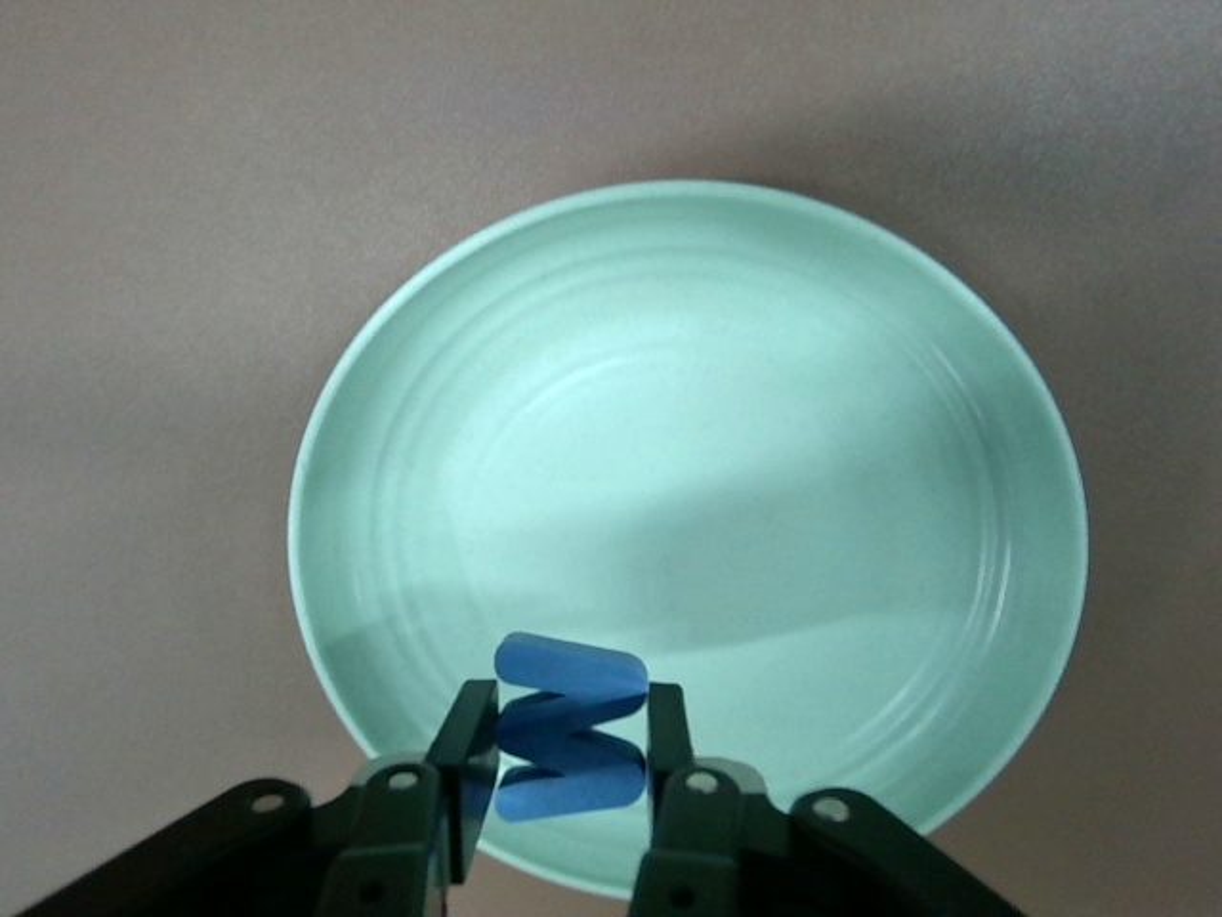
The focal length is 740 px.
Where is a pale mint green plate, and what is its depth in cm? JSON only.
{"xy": [764, 459], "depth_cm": 19.9}
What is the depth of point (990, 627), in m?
0.20
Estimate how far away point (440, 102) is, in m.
0.18
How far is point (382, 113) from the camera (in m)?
0.18
